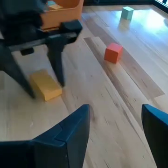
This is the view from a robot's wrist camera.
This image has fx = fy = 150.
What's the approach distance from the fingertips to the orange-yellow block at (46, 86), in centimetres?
13.3 cm
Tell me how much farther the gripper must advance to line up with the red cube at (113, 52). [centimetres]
22.8 cm
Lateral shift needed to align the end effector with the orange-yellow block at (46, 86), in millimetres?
left by 104 mm
